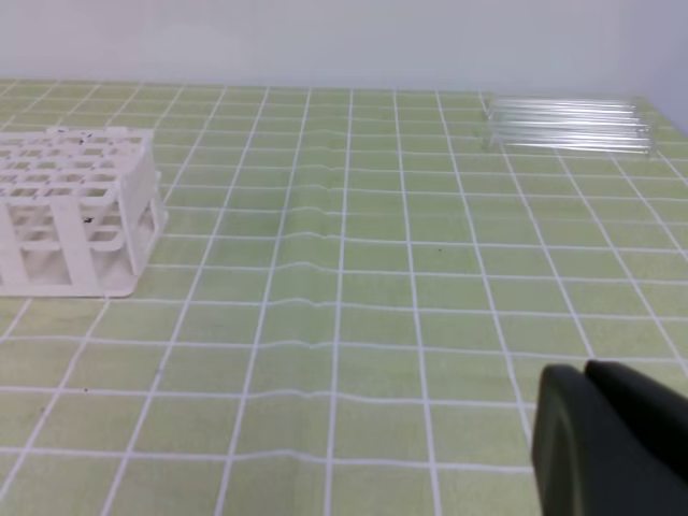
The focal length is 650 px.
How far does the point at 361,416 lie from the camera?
1.033 ft

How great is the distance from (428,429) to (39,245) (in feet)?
0.775

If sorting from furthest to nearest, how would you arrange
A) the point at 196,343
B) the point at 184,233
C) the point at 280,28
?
the point at 280,28 > the point at 184,233 > the point at 196,343

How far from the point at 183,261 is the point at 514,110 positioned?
0.398m

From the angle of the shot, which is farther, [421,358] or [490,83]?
[490,83]

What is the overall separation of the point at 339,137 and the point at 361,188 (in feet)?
0.345

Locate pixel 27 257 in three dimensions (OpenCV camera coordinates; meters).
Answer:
(-0.175, -0.011, 0.377)

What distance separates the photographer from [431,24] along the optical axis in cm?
68.8

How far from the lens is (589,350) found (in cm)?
35.8

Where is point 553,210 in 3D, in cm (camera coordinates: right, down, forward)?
(16.4, -4.9, 48.9)

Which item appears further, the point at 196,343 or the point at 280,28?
the point at 280,28

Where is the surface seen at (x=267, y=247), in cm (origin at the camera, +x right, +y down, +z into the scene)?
(-4.4, -1.9, 44.1)

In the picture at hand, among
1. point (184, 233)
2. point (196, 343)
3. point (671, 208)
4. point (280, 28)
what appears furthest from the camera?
point (280, 28)

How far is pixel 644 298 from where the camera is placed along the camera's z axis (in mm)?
398

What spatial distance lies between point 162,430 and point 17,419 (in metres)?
0.070

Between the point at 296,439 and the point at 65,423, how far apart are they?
110mm

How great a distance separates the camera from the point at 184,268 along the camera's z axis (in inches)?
16.51

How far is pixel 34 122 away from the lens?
62.5cm

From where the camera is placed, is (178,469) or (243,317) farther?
(243,317)

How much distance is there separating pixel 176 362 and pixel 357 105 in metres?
0.405

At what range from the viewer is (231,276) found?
1.351ft

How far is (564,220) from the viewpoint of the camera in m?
0.475

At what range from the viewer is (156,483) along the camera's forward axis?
0.282m
